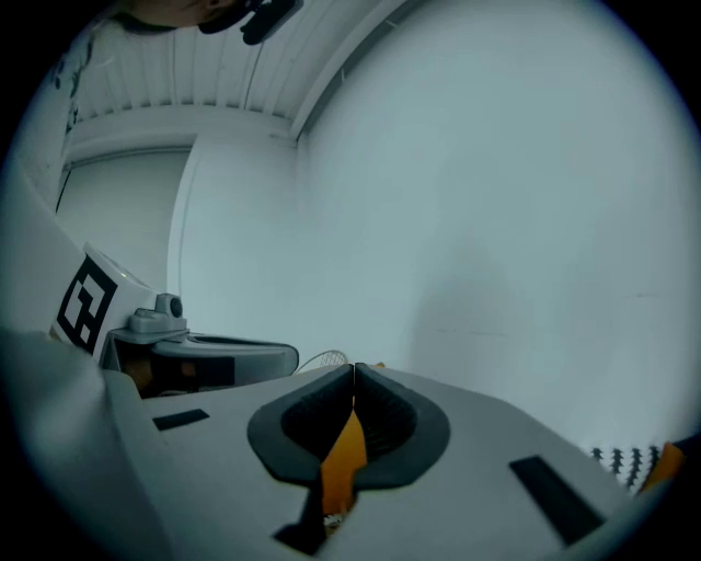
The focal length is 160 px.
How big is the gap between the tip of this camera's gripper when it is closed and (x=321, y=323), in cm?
103.4

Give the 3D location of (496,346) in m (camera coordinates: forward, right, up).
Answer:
(0.349, 0.387, -0.178)

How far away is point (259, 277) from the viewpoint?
1.176 meters

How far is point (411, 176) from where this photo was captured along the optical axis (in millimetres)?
554

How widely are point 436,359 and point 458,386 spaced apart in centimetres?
11.2

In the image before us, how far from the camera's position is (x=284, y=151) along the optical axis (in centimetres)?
129.5

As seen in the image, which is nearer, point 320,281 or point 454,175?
point 454,175

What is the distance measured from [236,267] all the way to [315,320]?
0.717m

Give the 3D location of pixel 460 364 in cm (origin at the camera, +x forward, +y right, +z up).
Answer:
(42.7, 32.9, -25.6)

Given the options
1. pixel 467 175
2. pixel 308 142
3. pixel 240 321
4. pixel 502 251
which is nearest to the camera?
pixel 502 251

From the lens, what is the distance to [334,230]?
959 millimetres

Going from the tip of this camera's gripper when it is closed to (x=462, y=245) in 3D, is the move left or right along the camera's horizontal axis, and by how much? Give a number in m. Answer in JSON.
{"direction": "right", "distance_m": 0.332}

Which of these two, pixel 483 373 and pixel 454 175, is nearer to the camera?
pixel 483 373

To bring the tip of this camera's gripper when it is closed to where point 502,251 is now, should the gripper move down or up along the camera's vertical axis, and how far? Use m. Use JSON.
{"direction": "up", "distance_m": 0.130}

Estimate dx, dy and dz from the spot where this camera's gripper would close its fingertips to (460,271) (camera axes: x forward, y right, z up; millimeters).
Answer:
(339, 326, 82)

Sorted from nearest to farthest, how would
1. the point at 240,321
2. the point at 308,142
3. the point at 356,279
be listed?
the point at 356,279 < the point at 240,321 < the point at 308,142

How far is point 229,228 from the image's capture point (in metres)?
1.060

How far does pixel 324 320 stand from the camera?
1058 millimetres

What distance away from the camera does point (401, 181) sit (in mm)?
590

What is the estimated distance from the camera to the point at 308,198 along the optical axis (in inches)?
47.88

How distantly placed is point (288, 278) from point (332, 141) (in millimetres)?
1094

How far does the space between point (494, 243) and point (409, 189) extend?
36.4cm

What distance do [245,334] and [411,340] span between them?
116.3 centimetres

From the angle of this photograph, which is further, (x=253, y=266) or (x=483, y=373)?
(x=253, y=266)

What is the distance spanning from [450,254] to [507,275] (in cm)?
17.6

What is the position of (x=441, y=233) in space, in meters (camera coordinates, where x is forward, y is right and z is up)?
(0.487, 0.284, 0.150)

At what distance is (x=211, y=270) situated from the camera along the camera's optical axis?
0.988m
